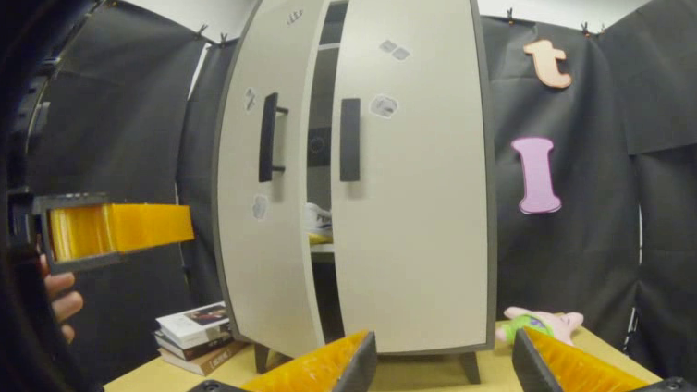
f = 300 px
The segment joining the shoe cabinet at [361, 157] and the point at [326, 17] has a length of 49.5 cm.
The segment joining the point at [639, 268] and the point at [409, 126] has a length of 110.5 cm.
The segment joining the point at [583, 40] and the point at [412, 228] has a length of 134.1 cm.
The segment joining the point at [591, 342] and the point at [539, 256] has a length of 42.1 cm.
The shoe cabinet at [361, 157] is at a depth of 46.0 cm.
